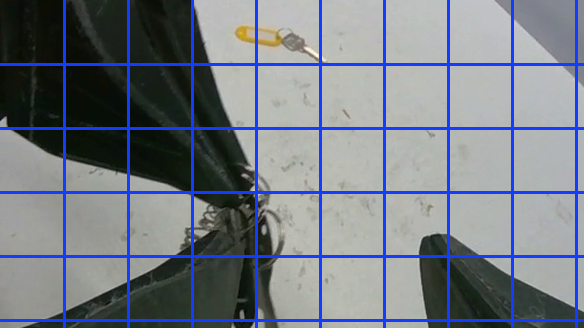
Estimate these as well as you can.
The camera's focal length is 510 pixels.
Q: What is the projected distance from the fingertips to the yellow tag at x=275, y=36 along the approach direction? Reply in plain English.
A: For the fingertips to be even with the yellow tag at x=275, y=36, the arm must advance 0.385 m.
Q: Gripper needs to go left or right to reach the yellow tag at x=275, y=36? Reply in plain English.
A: To grasp the yellow tag at x=275, y=36, the jaws have to slide left.
